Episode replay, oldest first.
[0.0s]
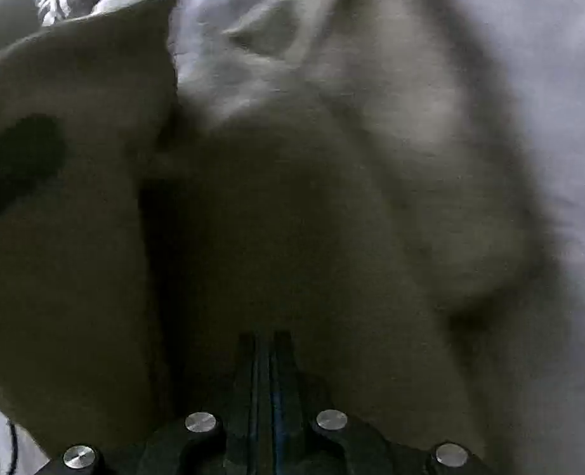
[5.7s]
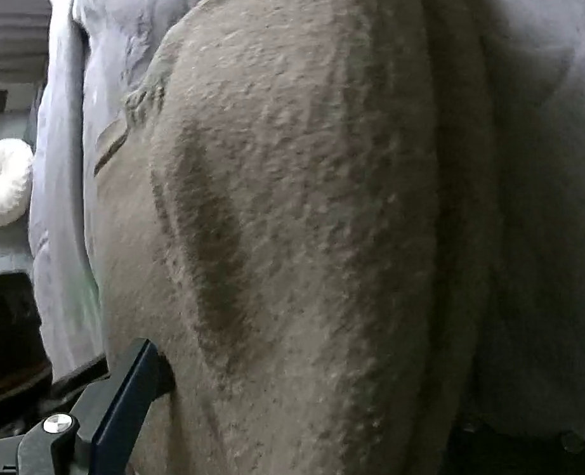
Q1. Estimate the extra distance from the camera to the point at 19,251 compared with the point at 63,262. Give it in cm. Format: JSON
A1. {"estimate_cm": 80.0}

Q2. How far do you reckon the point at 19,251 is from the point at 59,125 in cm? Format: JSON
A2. {"estimate_cm": 105.3}

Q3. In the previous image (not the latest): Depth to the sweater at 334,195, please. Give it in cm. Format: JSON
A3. {"estimate_cm": 13.5}

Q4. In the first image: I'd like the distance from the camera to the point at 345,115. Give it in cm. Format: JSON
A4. {"estimate_cm": 14.3}

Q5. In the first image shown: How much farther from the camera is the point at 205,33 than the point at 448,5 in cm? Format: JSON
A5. {"estimate_cm": 8.6}

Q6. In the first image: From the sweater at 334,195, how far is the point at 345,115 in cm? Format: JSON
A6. {"estimate_cm": 3.4}

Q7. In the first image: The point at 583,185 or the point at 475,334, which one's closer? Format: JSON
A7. {"estimate": "point at 583,185"}

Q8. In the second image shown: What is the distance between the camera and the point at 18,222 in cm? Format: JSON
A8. {"estimate_cm": 134.3}

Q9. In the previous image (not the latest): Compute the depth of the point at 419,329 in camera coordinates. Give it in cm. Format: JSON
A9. {"estimate_cm": 11.3}

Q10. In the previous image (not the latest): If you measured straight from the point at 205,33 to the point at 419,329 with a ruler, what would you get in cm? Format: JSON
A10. {"estimate_cm": 19.1}

